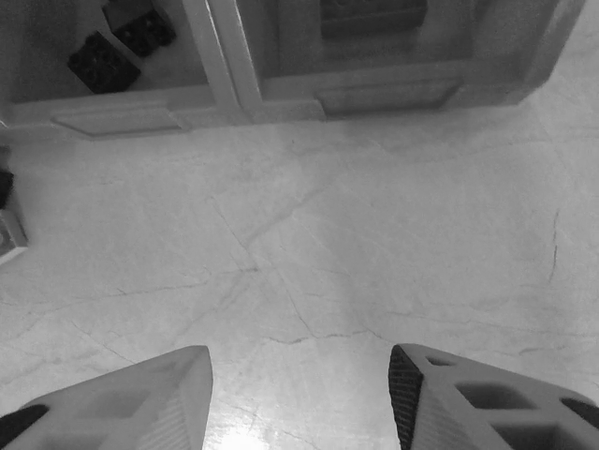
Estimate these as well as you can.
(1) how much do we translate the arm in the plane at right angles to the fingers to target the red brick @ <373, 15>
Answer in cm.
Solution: I'd say 4.5 cm to the right and 8.9 cm up.
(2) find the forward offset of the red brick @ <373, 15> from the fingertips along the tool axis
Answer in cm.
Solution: 18.5 cm from the fingertips.
